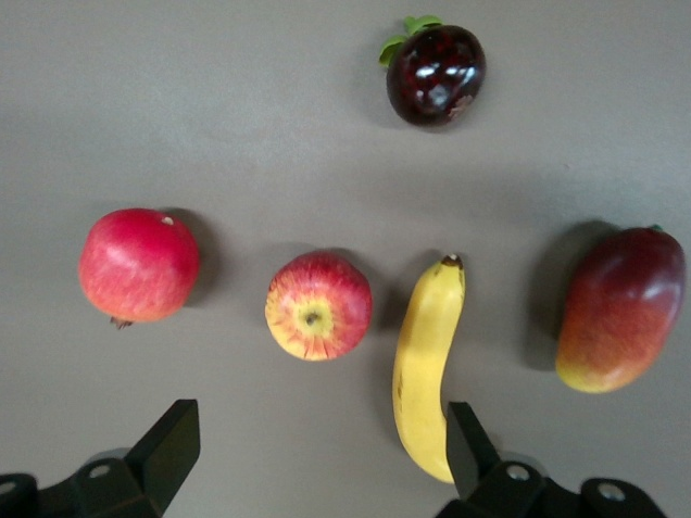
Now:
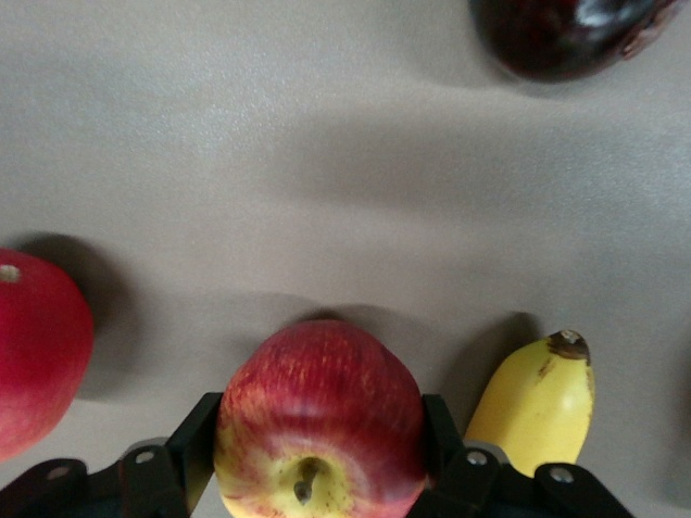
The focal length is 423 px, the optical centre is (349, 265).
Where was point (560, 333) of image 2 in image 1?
[448, 255]
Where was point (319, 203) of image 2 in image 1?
[321, 189]
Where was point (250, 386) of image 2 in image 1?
[285, 271]
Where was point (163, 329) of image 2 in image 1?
[233, 262]
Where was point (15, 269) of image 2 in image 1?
[171, 219]
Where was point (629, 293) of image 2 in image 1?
[491, 237]
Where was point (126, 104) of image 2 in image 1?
[220, 139]
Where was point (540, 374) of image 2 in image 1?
[435, 274]
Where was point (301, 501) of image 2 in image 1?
[309, 324]
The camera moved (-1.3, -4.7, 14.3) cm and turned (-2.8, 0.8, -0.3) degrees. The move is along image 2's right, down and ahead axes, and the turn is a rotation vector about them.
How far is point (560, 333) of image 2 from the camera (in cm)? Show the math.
Same point in image 1: (448, 255)
Lens distortion: small
Corrected for the turn = (448, 255) rotated by (2.8, -0.8, 0.3) degrees = (442, 235)
Shift in x = 442 - 560 = -118 px
Pixels from centre = 442 - 349 = 93 px
Depth = (focal length * move right - pixels from centre * move ahead) / shift = (423 * (-1.3) - 93 * 14.3) / (-118) = (-549.9 - 1329.9) / (-118) = -1879.8 / (-118) = 15.9 cm
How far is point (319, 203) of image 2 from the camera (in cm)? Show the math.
Same point in image 1: (321, 189)
Lens distortion: small
Corrected for the turn = (321, 189) rotated by (2.8, -0.8, 0.3) degrees = (315, 167)
Shift in y = 167 - 203 = -36 px
Pixels from centre = 167 - 265 = -98 px
Depth = (focal length * move down - pixels from centre * move ahead) / shift = (423 * (-4.7) - (-98) * 14.3) / (-36) = (-1988.1 - (-1401.4)) / (-36) = -586.7 / (-36) = 16.3 cm
